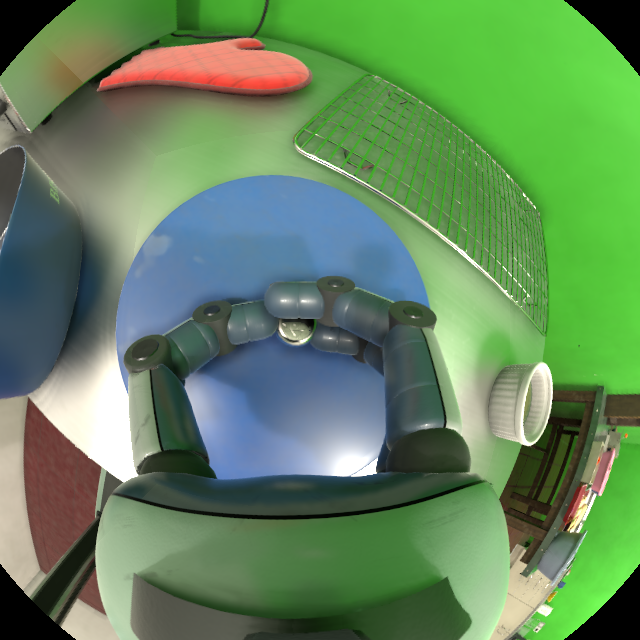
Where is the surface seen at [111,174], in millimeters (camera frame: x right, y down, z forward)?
(-190, -132, 133)

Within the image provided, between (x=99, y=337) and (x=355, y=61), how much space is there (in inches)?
20.00

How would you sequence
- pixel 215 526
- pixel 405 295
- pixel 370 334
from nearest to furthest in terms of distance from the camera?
pixel 215 526
pixel 370 334
pixel 405 295

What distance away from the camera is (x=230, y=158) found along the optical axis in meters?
0.165

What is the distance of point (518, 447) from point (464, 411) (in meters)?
0.156

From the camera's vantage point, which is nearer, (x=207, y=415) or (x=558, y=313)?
(x=207, y=415)

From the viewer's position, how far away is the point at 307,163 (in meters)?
0.183

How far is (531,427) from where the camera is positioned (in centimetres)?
18.5

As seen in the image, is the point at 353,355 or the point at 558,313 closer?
the point at 353,355

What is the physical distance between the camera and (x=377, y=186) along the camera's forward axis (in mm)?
199

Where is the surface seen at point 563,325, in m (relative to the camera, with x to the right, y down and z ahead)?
(0.832, 0.019, 0.529)

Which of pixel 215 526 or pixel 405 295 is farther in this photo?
pixel 405 295

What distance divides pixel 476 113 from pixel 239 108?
365mm

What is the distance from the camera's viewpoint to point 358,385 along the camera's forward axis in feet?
0.437

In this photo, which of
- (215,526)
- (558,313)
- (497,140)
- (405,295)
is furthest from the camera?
(558,313)

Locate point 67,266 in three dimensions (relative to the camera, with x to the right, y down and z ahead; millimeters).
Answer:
(-181, -38, 102)

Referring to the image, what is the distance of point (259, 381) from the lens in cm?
11.7

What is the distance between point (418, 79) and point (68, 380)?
56.9 centimetres

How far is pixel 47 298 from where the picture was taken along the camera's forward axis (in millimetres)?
85

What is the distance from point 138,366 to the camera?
0.214ft

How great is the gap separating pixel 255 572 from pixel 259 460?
0.359 feet

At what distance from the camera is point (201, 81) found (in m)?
0.147

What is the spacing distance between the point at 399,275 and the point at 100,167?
288 millimetres
